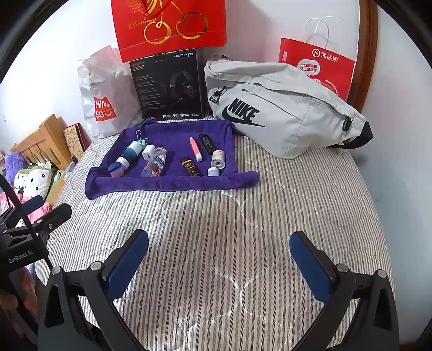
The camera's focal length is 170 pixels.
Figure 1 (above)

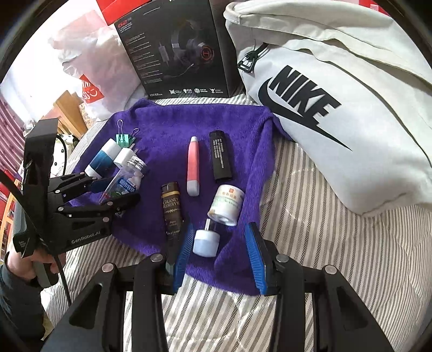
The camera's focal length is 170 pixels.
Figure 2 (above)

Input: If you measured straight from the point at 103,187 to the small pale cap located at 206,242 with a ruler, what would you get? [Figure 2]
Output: around 166mm
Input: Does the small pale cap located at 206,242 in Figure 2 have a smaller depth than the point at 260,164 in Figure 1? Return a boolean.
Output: true
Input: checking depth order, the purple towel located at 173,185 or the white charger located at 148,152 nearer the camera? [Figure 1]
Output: the purple towel
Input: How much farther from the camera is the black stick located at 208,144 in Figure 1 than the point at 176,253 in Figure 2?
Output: 317mm
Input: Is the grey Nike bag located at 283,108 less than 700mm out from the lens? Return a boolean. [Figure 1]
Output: true
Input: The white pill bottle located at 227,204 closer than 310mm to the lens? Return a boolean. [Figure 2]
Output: true
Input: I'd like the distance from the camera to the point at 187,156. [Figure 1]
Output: around 375mm
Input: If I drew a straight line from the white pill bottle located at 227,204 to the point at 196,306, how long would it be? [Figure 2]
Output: around 109mm
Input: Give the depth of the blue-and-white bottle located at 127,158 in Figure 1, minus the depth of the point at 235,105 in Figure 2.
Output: 148mm
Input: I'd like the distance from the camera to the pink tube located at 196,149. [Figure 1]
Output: around 383mm
